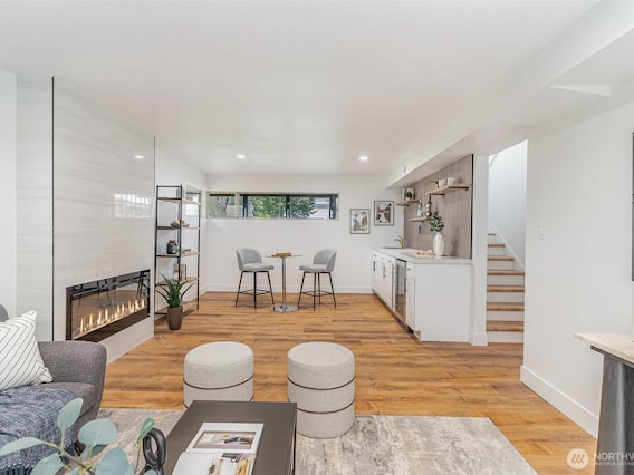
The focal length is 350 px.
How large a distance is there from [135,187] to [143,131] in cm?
65

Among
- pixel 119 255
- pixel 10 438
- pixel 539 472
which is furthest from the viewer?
pixel 119 255

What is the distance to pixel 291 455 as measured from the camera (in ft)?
4.73

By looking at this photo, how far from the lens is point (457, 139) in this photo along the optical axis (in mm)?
3280

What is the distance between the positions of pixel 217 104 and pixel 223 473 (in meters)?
2.71

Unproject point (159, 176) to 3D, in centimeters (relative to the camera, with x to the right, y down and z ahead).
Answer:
(-214, -82, 468)

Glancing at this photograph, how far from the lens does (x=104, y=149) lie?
3103 millimetres

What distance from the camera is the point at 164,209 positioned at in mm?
4932

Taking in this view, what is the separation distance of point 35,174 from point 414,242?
5217 mm

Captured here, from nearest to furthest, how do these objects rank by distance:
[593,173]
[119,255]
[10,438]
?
1. [10,438]
2. [593,173]
3. [119,255]

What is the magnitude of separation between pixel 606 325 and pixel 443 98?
6.33ft

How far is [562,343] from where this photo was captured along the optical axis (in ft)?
8.09

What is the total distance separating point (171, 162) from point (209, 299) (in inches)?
97.1

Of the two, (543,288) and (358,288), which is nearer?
(543,288)

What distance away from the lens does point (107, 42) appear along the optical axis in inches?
80.2

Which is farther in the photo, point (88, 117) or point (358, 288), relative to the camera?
point (358, 288)

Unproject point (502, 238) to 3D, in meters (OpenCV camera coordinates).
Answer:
(2.80, 0.01, 5.29)

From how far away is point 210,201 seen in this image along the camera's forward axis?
22.9 feet

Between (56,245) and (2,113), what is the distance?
0.99 meters

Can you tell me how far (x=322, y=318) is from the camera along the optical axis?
499 centimetres

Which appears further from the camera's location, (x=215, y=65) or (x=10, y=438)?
(x=215, y=65)

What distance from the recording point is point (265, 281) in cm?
691

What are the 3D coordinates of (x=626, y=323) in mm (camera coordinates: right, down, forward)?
(1705, 477, 1940)
